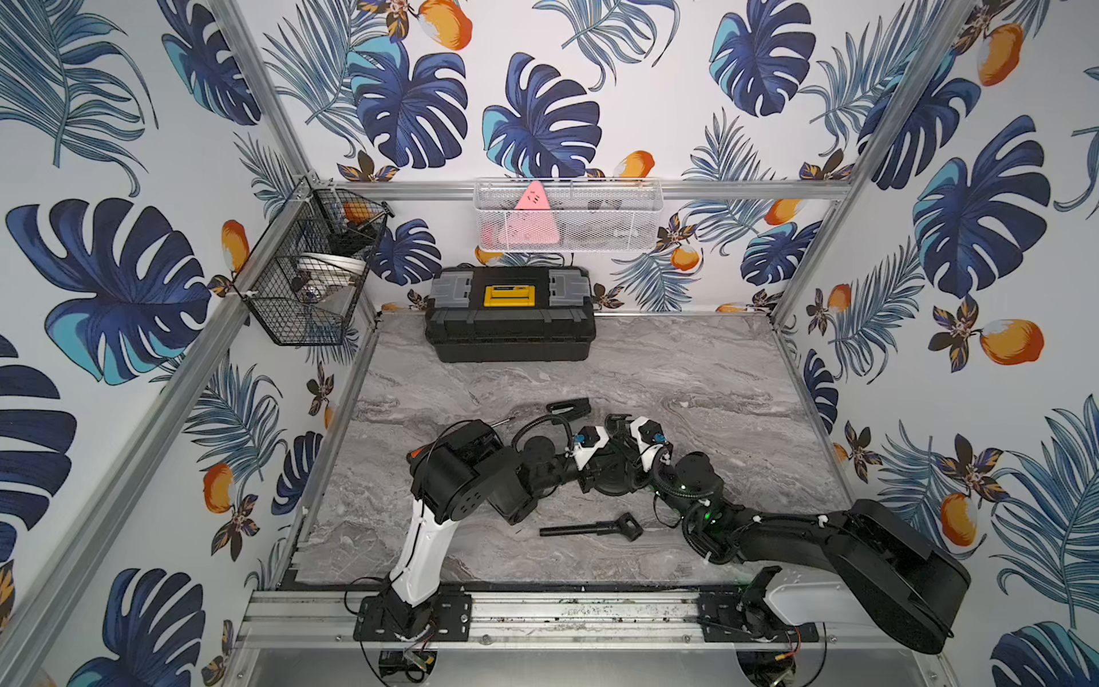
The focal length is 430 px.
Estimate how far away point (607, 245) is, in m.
0.926
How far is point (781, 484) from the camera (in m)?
0.919
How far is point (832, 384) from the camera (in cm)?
103.1
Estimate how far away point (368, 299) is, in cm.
121.2
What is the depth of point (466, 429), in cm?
61.0
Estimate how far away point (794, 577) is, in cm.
62.4
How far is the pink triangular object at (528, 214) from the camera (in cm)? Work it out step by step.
Edge pixels: (528, 185), (528, 244)
Physical span ≈ 12.2 cm
Span in pixels = 244 − 185 = 59 px
Depth = focal length × physical span ÷ span in pixels = 430 × 12.2 ÷ 59 = 88.9 cm
